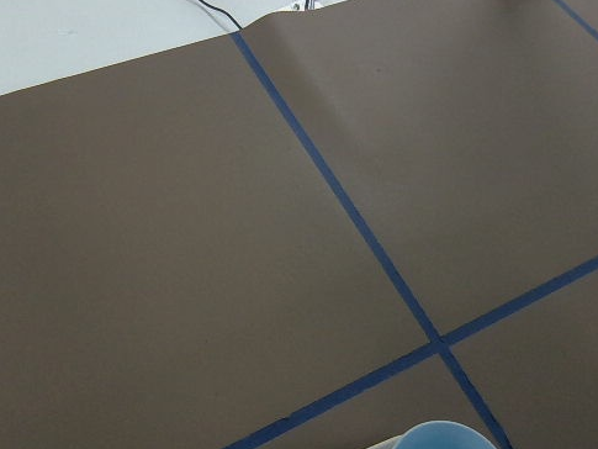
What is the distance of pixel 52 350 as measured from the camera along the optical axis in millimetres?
428

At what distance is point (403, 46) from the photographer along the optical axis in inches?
25.27

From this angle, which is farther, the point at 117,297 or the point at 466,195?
the point at 466,195

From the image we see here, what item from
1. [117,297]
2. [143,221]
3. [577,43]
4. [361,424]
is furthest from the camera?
[577,43]

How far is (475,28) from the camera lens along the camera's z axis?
26.28 inches

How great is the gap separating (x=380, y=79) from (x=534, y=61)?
0.18m

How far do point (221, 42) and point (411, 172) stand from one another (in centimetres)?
25.2

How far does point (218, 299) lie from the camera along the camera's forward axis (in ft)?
1.51

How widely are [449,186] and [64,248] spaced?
347 millimetres

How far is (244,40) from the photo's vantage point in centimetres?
62.4

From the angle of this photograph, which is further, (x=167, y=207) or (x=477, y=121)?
(x=477, y=121)

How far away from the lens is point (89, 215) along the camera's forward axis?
0.49 m

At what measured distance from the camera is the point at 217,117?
1.849 feet

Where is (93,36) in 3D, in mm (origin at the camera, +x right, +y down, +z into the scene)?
(-275, -252, 762)

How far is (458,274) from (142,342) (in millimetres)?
265

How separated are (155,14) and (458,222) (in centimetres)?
53.0

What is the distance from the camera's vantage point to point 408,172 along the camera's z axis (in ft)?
1.79

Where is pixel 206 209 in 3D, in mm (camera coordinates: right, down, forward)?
(-82, -14, 507)

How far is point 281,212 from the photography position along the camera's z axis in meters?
0.51

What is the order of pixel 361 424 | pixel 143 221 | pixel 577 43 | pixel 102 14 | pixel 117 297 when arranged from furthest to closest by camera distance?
1. pixel 102 14
2. pixel 577 43
3. pixel 143 221
4. pixel 117 297
5. pixel 361 424

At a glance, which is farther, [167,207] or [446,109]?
[446,109]

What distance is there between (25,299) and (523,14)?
626 mm

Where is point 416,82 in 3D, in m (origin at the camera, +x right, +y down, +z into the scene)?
(0.125, -0.153, 0.614)
